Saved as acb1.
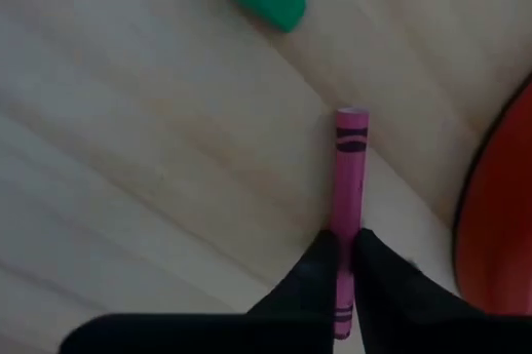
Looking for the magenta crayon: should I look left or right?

Right

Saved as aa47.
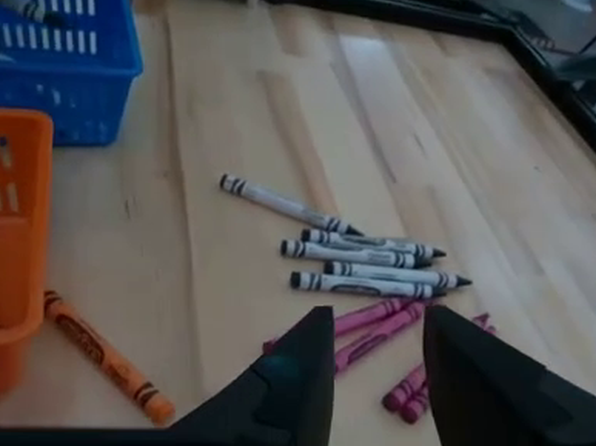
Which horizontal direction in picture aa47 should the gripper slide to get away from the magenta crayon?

Left

